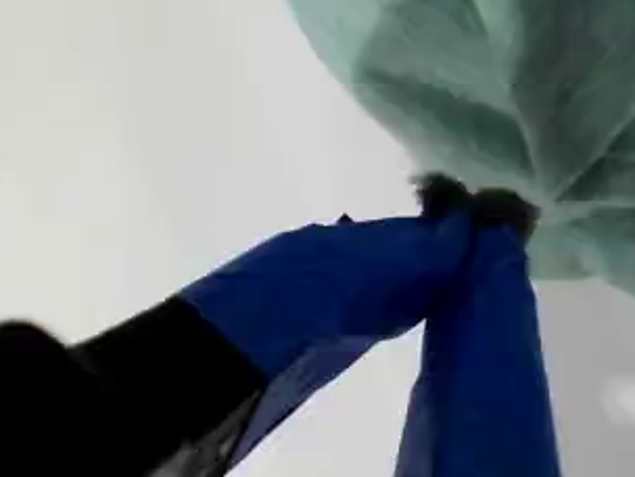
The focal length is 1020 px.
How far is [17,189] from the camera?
28.8cm

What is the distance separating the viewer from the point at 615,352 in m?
0.211

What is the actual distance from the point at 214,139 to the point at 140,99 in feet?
0.073

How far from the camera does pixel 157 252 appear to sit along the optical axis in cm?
26.9

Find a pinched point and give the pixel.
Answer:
[479, 203]

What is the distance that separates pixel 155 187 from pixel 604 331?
4.61 inches

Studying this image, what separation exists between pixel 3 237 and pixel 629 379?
0.581 feet

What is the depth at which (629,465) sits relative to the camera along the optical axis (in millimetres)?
217

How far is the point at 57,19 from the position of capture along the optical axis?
0.264m

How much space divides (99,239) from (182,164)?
38 millimetres

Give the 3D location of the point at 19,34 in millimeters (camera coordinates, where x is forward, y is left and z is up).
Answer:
(272, 73, 51)

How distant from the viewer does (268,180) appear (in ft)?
0.801

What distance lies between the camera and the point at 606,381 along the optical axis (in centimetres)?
21.4

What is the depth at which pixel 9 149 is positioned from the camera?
0.286 m

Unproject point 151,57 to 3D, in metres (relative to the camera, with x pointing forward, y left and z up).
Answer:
(0.252, 0.039, 0.043)
